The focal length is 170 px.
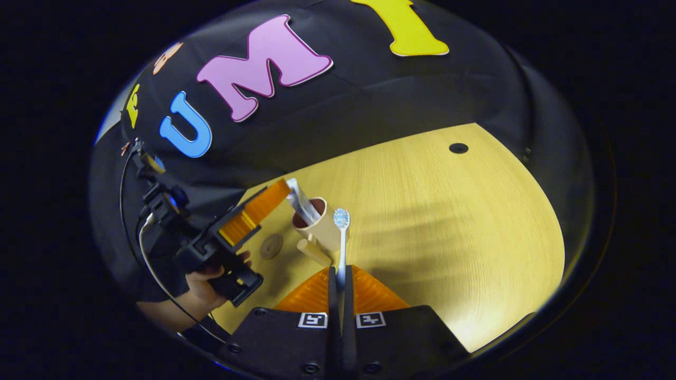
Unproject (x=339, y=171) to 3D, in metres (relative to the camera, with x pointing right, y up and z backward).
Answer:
(0.005, 0.086, -0.531)

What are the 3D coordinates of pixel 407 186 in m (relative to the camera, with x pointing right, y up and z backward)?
(0.156, 0.023, -0.356)

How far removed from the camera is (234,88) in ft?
1.074

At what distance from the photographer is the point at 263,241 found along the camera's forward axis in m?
0.457

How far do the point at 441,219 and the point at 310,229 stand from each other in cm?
22.9

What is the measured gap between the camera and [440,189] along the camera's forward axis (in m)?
0.303

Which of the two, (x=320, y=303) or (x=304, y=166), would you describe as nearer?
(x=320, y=303)

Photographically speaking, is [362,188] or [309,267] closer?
[309,267]

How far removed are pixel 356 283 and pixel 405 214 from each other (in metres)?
0.233

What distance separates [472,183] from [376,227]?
22.9cm

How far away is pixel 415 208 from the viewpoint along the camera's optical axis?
1.007 ft

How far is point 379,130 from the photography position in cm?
47.5

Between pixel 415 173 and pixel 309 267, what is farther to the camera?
pixel 415 173

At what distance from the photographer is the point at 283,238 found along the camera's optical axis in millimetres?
434

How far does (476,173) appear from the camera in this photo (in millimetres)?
274

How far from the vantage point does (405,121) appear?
1.412ft

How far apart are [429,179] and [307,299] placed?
0.353 m
